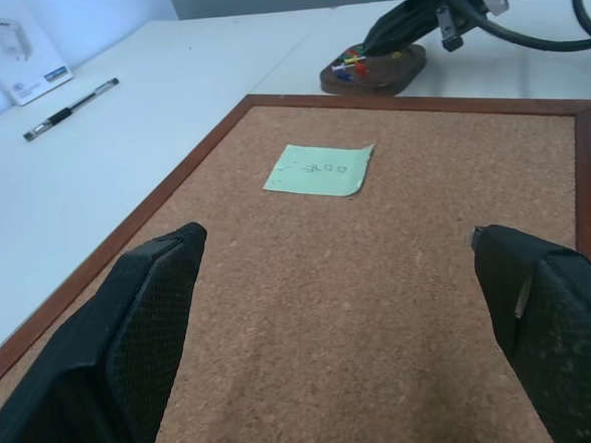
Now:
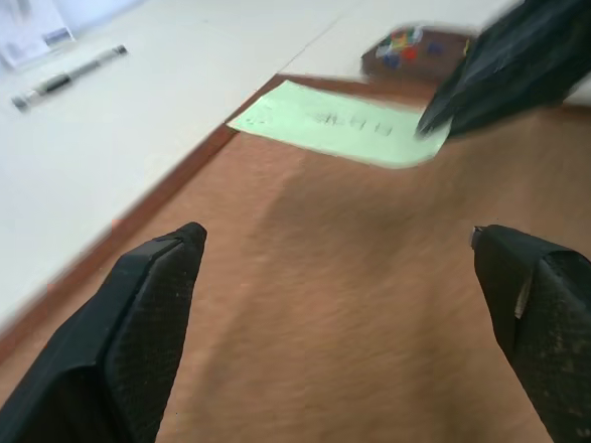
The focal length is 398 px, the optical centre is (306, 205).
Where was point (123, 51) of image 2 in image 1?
[116, 83]
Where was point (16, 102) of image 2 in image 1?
[27, 135]
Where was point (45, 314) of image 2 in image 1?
[71, 297]
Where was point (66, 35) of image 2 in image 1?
[65, 72]
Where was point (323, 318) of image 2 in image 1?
[277, 280]
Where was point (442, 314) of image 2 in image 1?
[363, 270]
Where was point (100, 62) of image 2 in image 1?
[96, 94]
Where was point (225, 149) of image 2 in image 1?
[204, 161]
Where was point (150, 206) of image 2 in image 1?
[146, 212]
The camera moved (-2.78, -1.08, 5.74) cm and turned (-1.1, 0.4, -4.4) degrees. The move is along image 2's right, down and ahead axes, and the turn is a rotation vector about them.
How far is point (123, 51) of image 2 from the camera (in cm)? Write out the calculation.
Same point in image 1: (116, 83)
Lens distortion: small
Corrected for the turn = (116, 83) rotated by (1.1, -0.4, 4.4) degrees = (122, 60)
Parallax in y = 60 - 51 = 9 px, too small to triangulate
Depth by eye ≈ 48.7 cm
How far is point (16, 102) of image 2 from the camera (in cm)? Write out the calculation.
Same point in image 1: (27, 135)
Lens distortion: too large to triangulate
Depth by eye ≈ 41.9 cm
